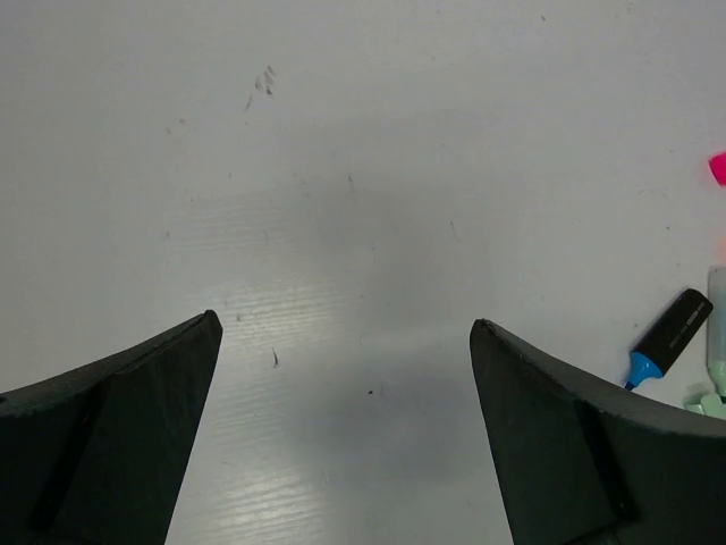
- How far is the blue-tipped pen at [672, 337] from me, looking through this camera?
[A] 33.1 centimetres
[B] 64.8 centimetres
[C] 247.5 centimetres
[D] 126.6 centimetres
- A
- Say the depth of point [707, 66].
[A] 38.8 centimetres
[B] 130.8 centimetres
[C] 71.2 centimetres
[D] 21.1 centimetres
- A
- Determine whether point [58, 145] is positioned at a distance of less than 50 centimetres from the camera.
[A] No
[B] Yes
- B
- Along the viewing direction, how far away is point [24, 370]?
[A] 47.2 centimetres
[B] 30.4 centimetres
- B
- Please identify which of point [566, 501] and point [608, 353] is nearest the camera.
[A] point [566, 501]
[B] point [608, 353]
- A
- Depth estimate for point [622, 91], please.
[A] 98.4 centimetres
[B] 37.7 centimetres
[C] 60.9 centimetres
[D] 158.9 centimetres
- B
